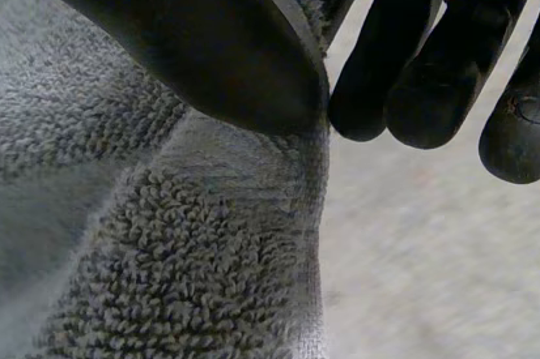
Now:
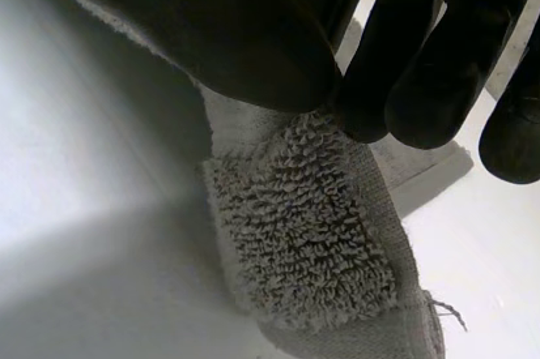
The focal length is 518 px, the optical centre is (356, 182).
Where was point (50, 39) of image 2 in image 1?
out of view
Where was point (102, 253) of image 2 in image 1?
out of view
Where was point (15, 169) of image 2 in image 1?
out of view
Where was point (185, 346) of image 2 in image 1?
out of view
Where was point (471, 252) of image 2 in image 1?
out of view
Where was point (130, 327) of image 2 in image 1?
out of view
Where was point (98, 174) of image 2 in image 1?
out of view
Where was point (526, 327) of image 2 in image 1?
out of view
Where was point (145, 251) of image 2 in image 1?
out of view
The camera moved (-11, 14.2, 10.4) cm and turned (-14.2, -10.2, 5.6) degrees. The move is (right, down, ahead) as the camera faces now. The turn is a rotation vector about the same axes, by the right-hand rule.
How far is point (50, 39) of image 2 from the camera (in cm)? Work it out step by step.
Match in image 1: out of view, so can't triangulate
Depth ~ 22.9 cm
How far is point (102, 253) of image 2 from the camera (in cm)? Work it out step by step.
Match in image 1: out of view, so can't triangulate
Depth ~ 18.5 cm
